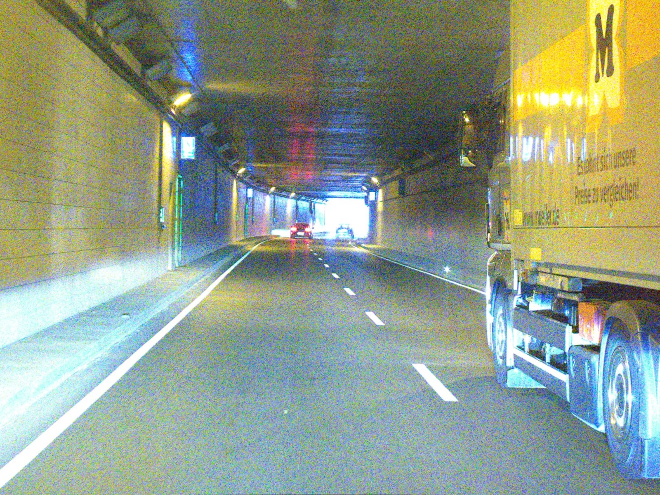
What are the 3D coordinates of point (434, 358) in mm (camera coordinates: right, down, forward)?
(1209, 1265, 16296)

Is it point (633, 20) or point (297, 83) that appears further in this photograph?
point (297, 83)

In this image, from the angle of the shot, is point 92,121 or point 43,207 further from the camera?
point 92,121

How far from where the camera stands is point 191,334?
18953mm

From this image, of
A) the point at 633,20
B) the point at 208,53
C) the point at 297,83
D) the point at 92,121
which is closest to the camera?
the point at 633,20

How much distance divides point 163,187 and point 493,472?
69.5ft

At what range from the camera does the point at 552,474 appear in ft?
28.7

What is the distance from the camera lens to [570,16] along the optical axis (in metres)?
10.4

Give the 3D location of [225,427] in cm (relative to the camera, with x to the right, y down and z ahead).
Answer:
(-79, 136, 1072)

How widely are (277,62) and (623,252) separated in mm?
19427

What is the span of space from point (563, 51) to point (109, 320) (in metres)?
9.87

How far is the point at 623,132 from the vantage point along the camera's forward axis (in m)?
8.64

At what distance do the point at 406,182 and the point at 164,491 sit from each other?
2828 inches

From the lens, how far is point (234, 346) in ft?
57.0

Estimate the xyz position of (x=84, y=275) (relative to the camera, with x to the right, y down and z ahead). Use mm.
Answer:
(-3260, 364, 18716)

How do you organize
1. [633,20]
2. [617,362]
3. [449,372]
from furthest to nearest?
[449,372], [617,362], [633,20]

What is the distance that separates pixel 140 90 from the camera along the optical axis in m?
24.8

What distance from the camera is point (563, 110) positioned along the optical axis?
35.1ft

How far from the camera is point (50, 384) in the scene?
12024mm

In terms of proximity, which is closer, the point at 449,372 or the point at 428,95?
the point at 449,372

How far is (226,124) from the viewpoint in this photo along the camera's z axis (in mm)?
44831

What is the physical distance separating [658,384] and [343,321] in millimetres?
13898

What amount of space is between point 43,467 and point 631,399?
3700 millimetres
